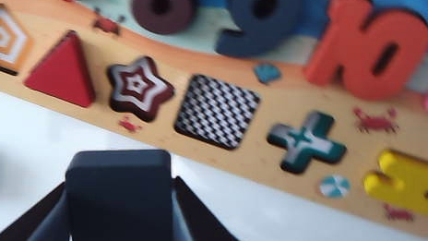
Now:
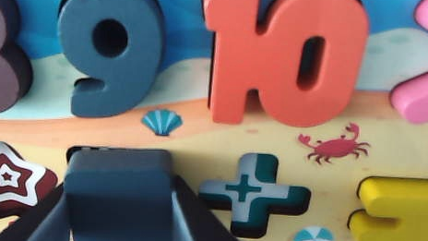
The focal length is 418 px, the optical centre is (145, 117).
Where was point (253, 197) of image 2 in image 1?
[303, 146]
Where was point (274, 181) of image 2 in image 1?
[324, 137]
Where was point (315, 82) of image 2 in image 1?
[382, 74]
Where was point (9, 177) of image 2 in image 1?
[137, 85]
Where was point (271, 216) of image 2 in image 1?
[312, 161]
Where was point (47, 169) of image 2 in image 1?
[169, 86]
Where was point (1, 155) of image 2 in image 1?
[139, 67]
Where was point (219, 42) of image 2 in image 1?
[335, 31]
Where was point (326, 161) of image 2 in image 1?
[366, 130]
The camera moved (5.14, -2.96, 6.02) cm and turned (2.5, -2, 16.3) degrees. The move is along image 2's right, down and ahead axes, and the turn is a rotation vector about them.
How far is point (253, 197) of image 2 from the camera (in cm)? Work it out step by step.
In image 1: (303, 146)
Lens distortion: small
With the camera's turn undone = (303, 146) rotated by (-2.5, 2, -16.3) degrees = (324, 116)
Parallax in y = 116 - 197 = -81 px
Pixels from centre = 116 - 117 = -1 px
Depth = (focal length × move down - pixels from centre × move ahead) / parallax = (418 × (-2.96) - (-1) × 6.02) / (-81) = (-1237.28 - (-6.02)) / (-81) = -1231.26 / (-81) = 15.2 cm
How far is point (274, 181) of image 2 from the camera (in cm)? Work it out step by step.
In image 1: (324, 137)
Lens distortion: small
With the camera's turn undone = (324, 137) rotated by (-2.5, 2, -16.3) degrees = (342, 102)
Parallax in y = 102 - 181 = -79 px
Pixels from centre = 102 - 117 = -15 px
Depth = (focal length × move down - pixels from centre × move ahead) / parallax = (418 × (-2.96) - (-15) × 6.02) / (-79) = (-1237.28 - (-90.3)) / (-79) = -1146.98 / (-79) = 14.5 cm
